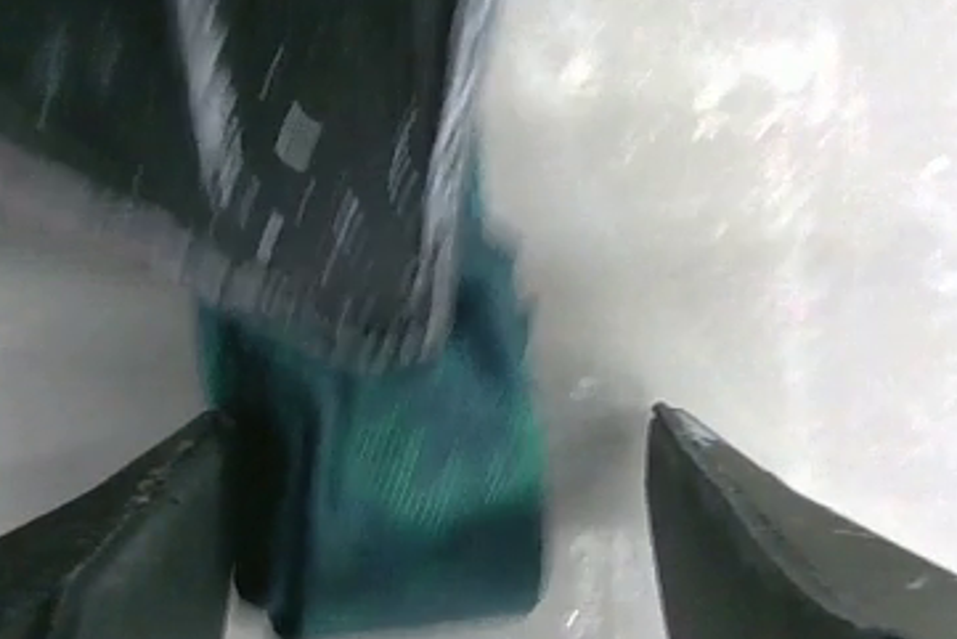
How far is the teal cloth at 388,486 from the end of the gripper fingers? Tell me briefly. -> From the fingertips, the distance to the teal cloth at 388,486 comes to 2.5 centimetres.
